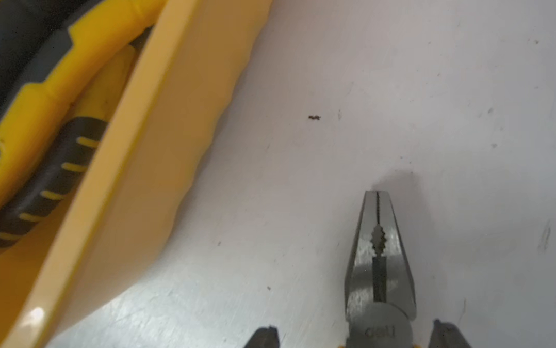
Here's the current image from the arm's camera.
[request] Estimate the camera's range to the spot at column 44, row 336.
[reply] around 0.08 m
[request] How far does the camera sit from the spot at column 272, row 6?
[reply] around 0.14 m
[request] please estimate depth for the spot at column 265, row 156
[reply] around 0.14 m
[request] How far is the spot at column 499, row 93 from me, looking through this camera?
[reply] around 0.13 m
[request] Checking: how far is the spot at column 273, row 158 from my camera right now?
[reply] around 0.14 m
